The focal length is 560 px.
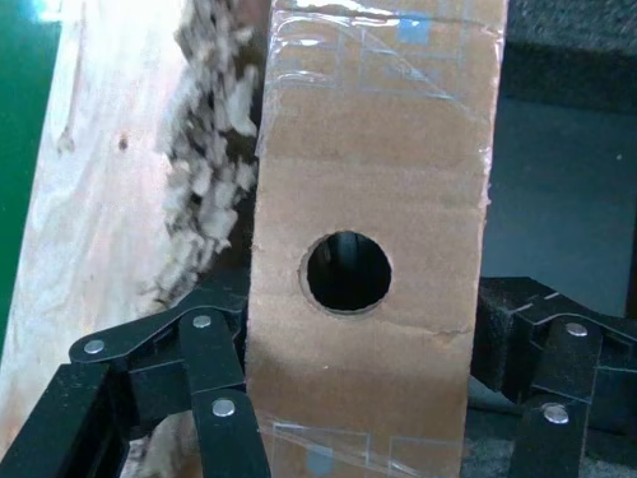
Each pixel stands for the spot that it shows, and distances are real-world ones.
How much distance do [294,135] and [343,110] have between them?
0.013 m

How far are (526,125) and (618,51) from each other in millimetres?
95

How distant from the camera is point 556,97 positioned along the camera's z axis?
370 millimetres

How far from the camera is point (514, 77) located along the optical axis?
0.347 meters

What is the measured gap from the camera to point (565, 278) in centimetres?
38.9

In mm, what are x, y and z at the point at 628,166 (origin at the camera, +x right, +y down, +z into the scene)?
(216, -51, 385)

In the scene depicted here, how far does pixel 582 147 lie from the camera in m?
0.386

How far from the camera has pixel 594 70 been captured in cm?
32.3

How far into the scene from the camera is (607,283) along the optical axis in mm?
387

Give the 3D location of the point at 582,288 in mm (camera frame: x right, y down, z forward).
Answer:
(185, 35, 389)

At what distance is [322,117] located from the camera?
0.129 metres

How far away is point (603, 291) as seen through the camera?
0.387 m

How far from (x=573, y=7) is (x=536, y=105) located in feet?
0.315
